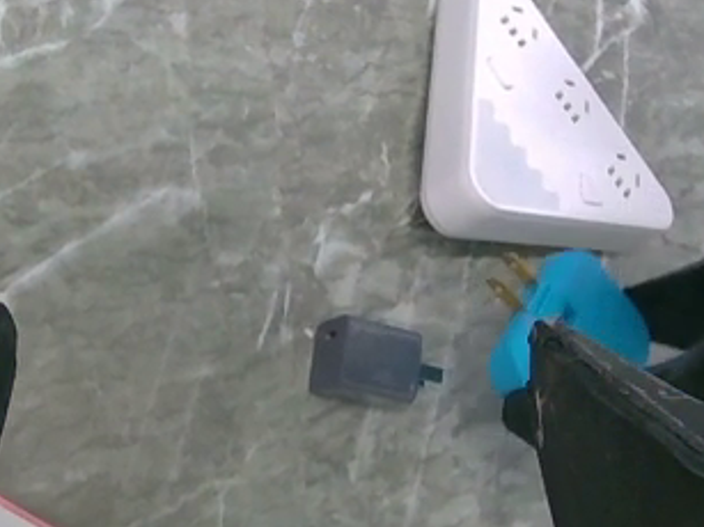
In the photo, is the white triangular socket block at pixel (533, 166) further right or further left than the plug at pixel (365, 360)? -> Right
Looking at the picture, is the plug down or up from the white triangular socket block at pixel (533, 166)? Just say which. -> Down
Is the width of the plug shorter than 7 cm? (yes/no) -> Yes
